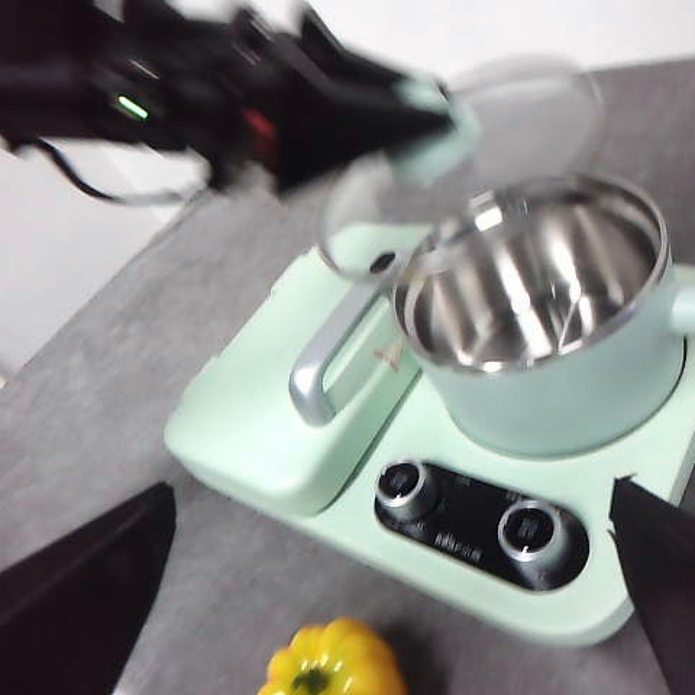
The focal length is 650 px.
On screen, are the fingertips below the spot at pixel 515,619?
No.
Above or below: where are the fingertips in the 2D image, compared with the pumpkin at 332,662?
Above.
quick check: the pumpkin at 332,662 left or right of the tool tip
Left.
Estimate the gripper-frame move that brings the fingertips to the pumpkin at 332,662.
Left: 3.3 cm, down: 22.0 cm and forward: 16.8 cm.
